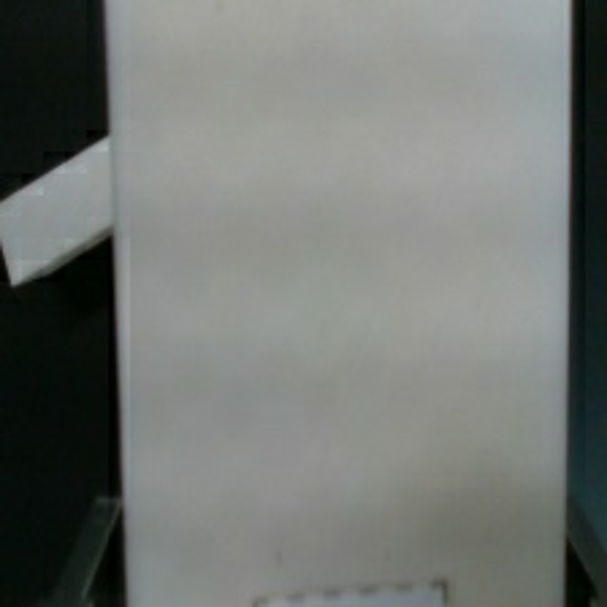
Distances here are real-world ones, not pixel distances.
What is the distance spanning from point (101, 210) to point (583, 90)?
0.236m

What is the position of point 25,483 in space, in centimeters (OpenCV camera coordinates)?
(-14.4, 5.3, 21.9)

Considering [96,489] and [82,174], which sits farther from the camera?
[96,489]

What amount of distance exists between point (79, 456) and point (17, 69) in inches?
4.34

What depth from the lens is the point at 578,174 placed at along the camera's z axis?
22.3cm

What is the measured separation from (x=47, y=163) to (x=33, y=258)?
3.9cm

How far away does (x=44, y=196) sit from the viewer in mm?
181

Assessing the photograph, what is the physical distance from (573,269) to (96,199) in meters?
0.235

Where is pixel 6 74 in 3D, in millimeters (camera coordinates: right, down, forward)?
(-144, -60, 204)

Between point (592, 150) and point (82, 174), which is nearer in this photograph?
point (82, 174)

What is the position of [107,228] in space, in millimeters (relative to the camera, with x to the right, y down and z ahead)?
(-87, -17, 186)

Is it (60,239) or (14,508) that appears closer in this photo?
(60,239)

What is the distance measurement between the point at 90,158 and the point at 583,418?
0.256 metres

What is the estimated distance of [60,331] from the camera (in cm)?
21.4

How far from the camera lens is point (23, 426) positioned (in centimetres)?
21.7

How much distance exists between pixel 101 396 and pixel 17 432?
0.142 ft

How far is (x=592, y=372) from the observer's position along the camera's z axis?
0.759 ft

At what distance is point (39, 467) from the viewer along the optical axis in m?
0.219

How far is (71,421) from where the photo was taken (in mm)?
218

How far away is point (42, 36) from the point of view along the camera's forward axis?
0.204 metres

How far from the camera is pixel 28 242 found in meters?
0.181
